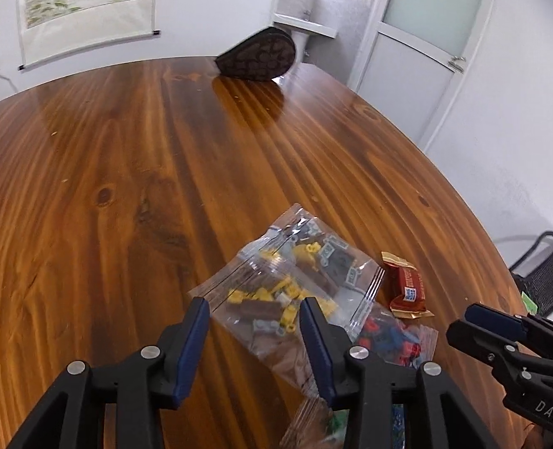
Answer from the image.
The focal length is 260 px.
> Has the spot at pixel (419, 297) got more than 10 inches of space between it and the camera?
no
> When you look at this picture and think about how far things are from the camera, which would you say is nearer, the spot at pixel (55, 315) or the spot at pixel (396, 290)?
the spot at pixel (55, 315)
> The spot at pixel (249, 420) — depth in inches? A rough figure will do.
~4 inches
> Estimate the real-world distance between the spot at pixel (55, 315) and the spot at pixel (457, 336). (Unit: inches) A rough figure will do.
~10 inches
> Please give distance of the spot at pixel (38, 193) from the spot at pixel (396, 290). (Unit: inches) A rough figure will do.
~13 inches
